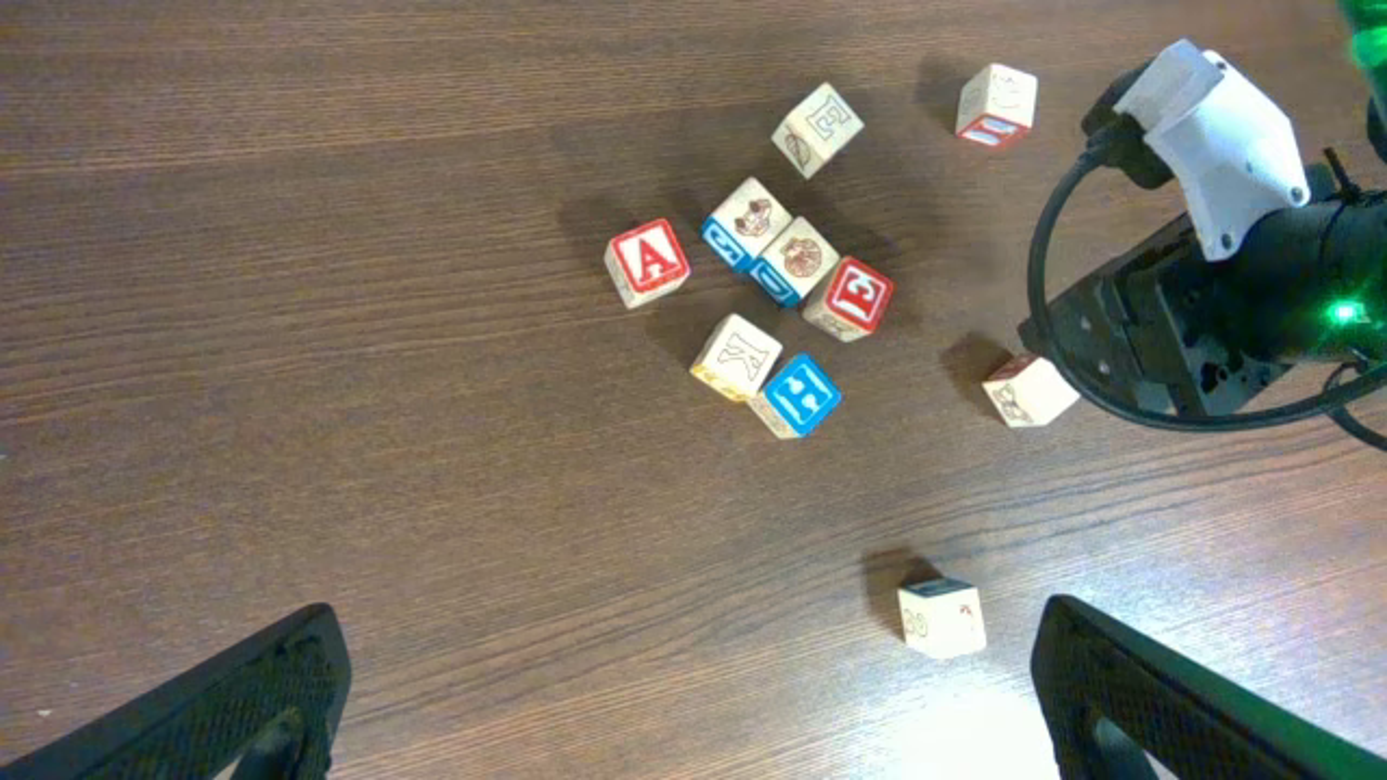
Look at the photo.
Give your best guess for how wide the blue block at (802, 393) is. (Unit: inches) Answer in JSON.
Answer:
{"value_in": 1.2}
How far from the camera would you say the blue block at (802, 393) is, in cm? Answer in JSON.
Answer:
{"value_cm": 34.5}
